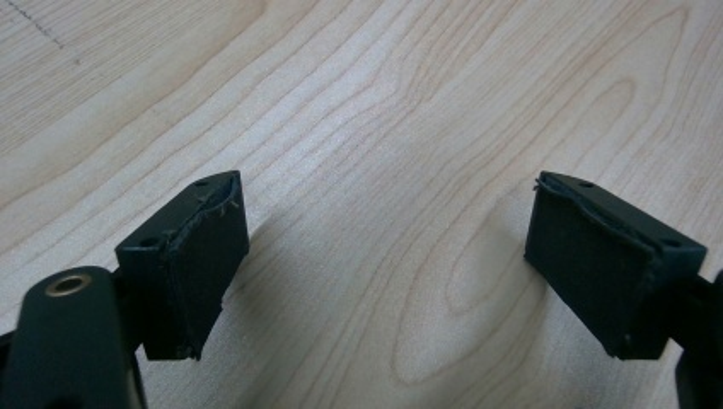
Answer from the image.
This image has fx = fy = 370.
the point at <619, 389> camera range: 87 millimeters
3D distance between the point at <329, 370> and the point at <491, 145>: 80 millimeters
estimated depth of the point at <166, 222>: 66 millimeters
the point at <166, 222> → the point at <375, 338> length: 55 millimeters
